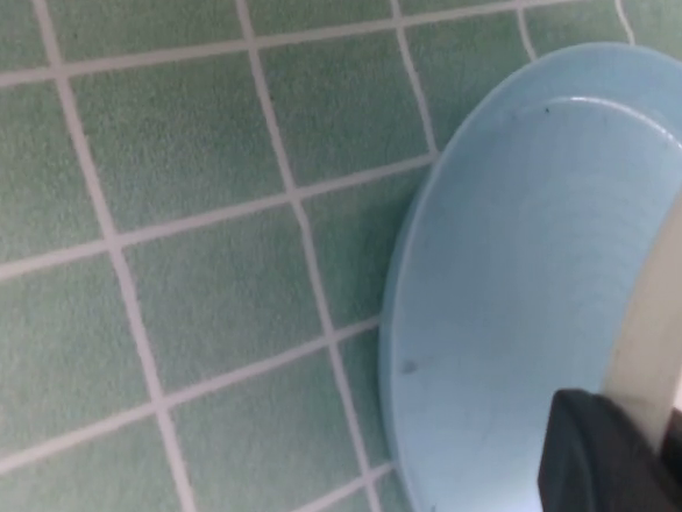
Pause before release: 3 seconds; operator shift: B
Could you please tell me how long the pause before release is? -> The pause before release is 3 seconds.
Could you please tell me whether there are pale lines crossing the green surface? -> Yes, there are.
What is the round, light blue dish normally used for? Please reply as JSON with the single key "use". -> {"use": "holding or serving food"}
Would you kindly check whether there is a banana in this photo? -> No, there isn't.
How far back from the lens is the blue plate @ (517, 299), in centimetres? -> 19.0
